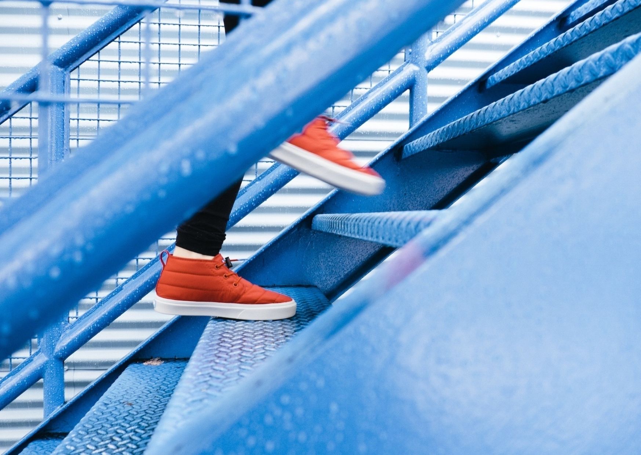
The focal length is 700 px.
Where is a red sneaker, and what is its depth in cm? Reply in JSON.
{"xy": [215, 293], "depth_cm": 145.3}
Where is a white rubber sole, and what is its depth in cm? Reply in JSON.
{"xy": [225, 309], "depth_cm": 146.1}
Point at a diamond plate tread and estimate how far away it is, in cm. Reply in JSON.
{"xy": [233, 357], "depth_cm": 118.9}
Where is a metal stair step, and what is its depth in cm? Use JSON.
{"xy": [377, 225], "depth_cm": 121.4}
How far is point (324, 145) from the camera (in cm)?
127.1
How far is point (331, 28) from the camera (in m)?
0.818
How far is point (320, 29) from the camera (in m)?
0.818
